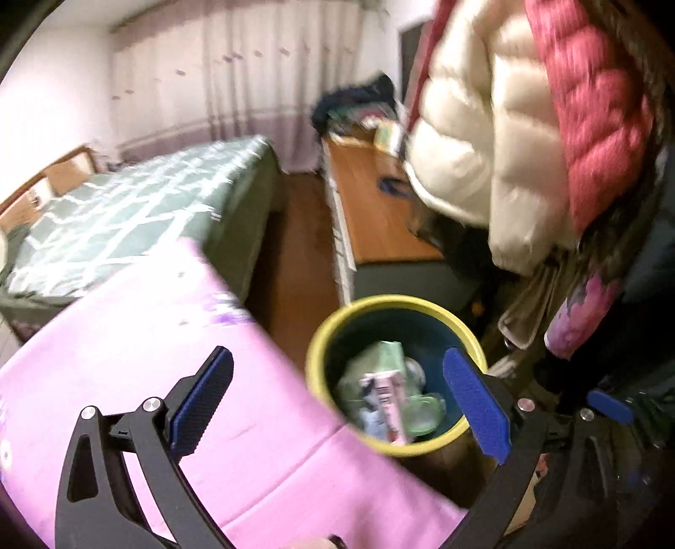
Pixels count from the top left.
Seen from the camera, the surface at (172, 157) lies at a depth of 1.687m.
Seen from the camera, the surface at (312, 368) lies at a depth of 0.298m.
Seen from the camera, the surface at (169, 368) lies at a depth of 0.232m.
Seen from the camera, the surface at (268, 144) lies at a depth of 1.767m.
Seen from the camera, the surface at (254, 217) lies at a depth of 1.294m.
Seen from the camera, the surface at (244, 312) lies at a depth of 0.302m.
